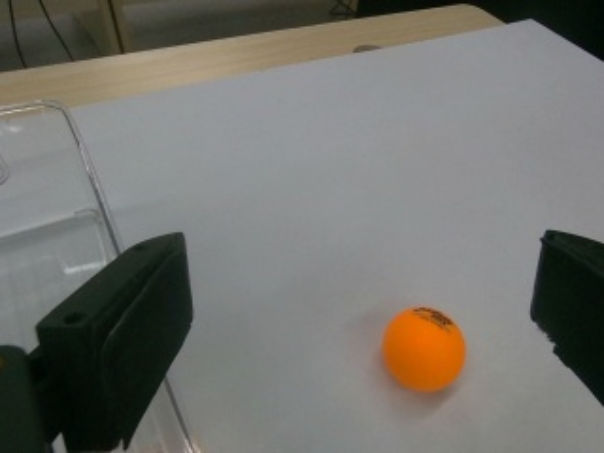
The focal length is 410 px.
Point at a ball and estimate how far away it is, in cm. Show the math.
Position in the image: (425, 346)
Edges: (382, 351), (465, 351)
Size in the image = 465 − 382 = 83 px
True size ≈ 3.9 cm
Distance from the camera = focal length × true size / size in the image = 410 × 3.9 / 83 = 19.3 cm
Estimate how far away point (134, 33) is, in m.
1.588
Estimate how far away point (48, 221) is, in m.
0.241
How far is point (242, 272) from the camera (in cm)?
23.9
